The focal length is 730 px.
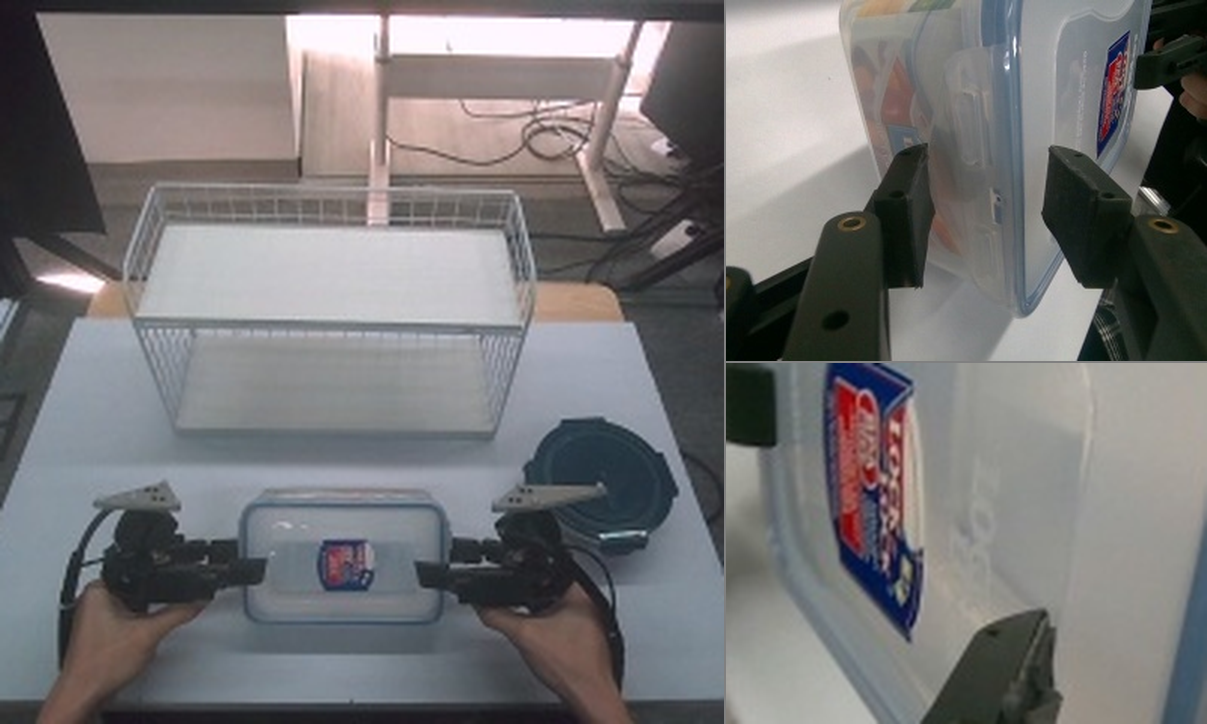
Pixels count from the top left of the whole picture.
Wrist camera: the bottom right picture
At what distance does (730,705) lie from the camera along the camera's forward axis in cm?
30.6

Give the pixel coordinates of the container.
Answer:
(1141, 528)

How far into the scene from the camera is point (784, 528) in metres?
0.25

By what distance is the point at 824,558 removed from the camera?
9.15 inches

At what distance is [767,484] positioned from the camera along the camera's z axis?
0.25m

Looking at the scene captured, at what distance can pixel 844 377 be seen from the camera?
0.652 ft

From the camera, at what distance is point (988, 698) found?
0.249ft

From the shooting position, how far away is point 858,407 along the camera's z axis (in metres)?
0.20

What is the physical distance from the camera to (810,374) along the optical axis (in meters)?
0.21
